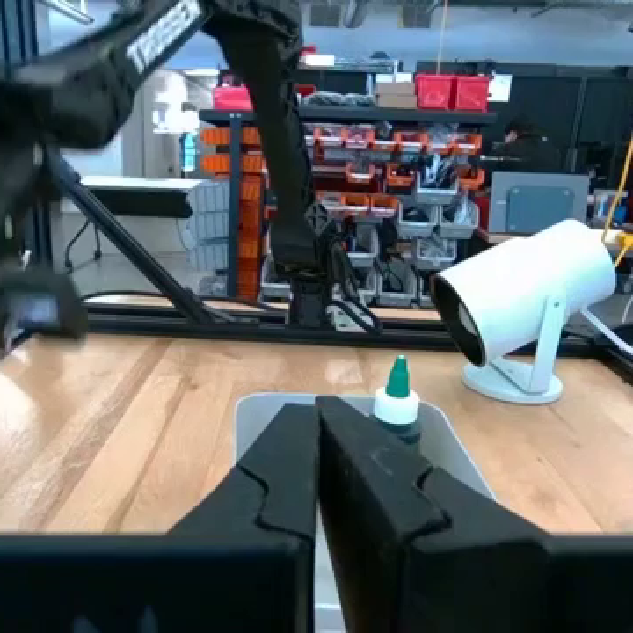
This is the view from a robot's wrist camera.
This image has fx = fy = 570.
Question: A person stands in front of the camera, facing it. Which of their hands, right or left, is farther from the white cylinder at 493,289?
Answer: right

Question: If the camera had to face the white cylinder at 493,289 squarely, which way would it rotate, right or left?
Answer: right

